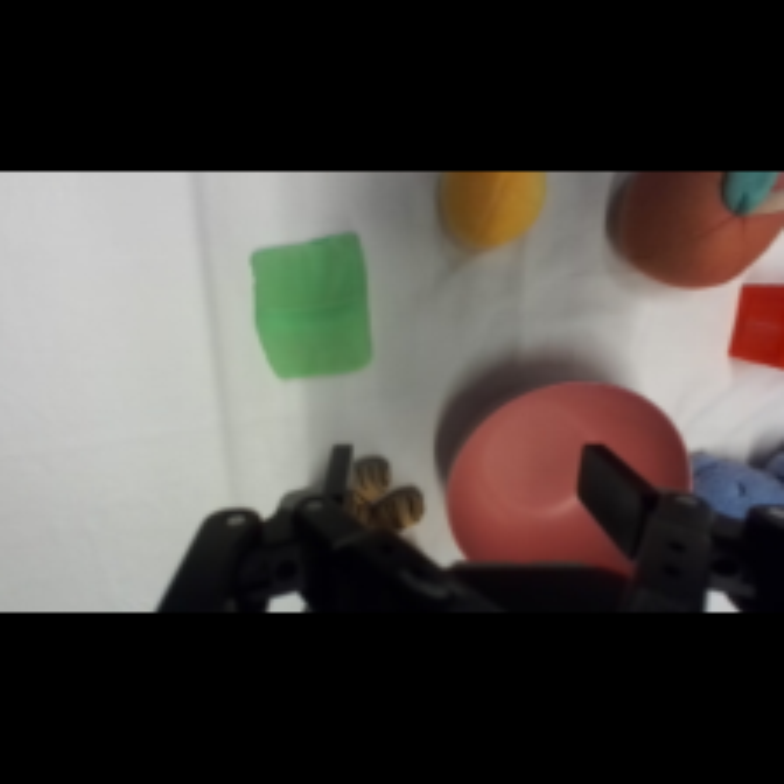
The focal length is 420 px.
1. Suppose the green triangle stays put and the red-orange fruit at 691,229 gets nudged toward it. Seen from the camera, does the red-orange fruit at 691,229 slide right or left?
left
2. If the green triangle were turned to face toward the red-orange fruit at 691,229, which way would it face in the image, right or left?
right
